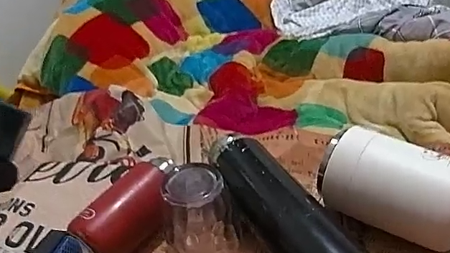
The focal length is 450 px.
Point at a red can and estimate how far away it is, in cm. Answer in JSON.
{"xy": [118, 212], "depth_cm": 37.8}
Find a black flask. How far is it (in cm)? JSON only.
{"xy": [292, 218], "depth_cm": 35.1}
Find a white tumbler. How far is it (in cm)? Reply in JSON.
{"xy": [396, 187], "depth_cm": 35.9}
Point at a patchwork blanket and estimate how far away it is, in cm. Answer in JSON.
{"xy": [278, 69], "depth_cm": 90.0}
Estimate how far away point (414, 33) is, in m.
0.837
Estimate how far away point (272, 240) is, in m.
0.356
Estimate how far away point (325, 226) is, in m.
0.340
